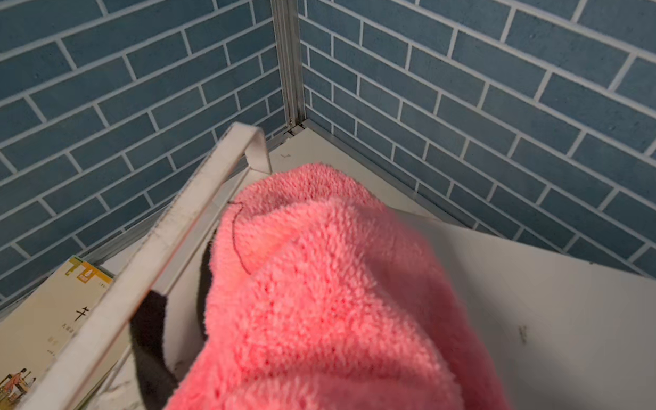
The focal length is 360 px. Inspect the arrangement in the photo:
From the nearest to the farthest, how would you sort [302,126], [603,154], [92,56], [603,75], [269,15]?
[603,75], [603,154], [92,56], [269,15], [302,126]

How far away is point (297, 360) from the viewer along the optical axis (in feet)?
0.251

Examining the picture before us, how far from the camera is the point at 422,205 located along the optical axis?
645 mm

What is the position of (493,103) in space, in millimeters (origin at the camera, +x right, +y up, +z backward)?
(218, 122, -483)

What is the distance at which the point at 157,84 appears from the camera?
22.53 inches

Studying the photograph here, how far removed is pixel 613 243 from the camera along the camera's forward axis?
1.456 feet

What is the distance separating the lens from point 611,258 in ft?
1.494

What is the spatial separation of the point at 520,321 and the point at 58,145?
59.4 cm

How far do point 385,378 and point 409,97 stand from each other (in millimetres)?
555

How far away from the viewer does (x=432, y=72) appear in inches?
20.79

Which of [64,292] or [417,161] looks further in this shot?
[417,161]

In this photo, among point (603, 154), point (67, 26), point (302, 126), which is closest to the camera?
point (603, 154)

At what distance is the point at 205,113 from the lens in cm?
65.9

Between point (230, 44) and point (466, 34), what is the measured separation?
376mm

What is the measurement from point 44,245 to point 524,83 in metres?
0.709

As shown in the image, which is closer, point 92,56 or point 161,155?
point 92,56

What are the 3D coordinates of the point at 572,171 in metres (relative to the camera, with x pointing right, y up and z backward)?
(0.304, 0.037, -0.446)

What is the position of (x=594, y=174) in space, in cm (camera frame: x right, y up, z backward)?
(32.0, 3.2, -42.9)

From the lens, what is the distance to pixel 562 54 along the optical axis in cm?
39.9

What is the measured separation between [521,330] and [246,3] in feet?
2.071

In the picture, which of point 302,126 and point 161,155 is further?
point 302,126

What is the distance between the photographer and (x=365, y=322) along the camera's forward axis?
80 millimetres

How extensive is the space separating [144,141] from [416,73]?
17.25 inches
